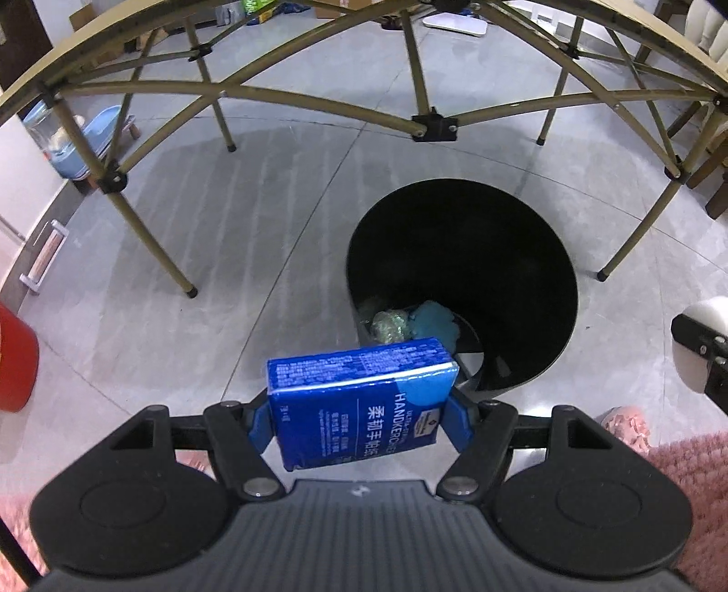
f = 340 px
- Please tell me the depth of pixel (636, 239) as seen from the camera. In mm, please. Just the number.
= 456
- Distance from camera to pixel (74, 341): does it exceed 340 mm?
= Yes.
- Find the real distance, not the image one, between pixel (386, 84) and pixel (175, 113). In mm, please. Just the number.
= 728
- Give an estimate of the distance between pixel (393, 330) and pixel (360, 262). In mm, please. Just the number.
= 197
